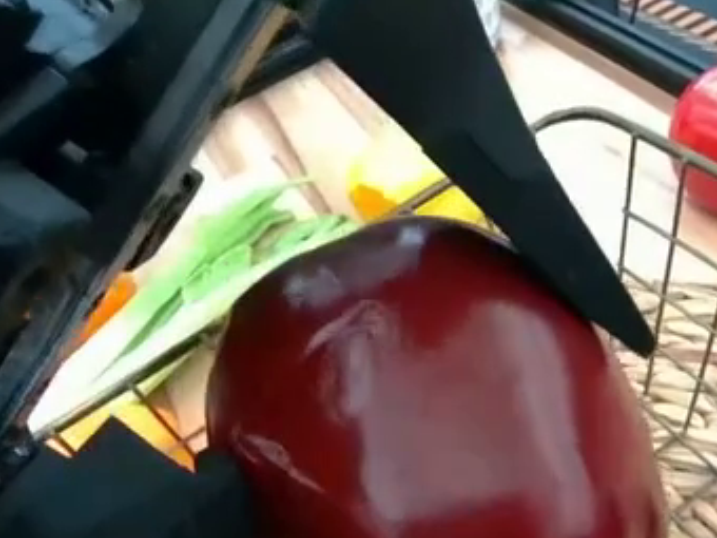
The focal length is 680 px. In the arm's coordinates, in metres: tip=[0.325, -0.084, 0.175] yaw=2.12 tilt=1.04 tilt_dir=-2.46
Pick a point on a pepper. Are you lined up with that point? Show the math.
Pepper: pixel (441, 475)
Going straight down, the gripper lands at: (510, 479)
Error right in the image: about -0.008 m
Error up in the image: about -0.007 m
Image right, in the arm's axes = (cos(yaw), sin(yaw)) = (cos(2.12), sin(2.12)) = (-0.522, 0.853)
Image up, in the arm's axes = (-sin(yaw), cos(yaw)) = (-0.853, -0.522)
Move = error right * image right + error up * image up = -0.008 * (-0.522, 0.853) + (-0.007) * (-0.853, -0.522) = (0.010, -0.003) m
New position = tip + move = (0.325, -0.084) + (0.010, -0.003) = (0.335, -0.087) m
Distance to move = sqrt(0.010^2 + (-0.003)^2) = 0.010 m
Lined up (within 0.02 m)? 0.010 < 0.02, so yes
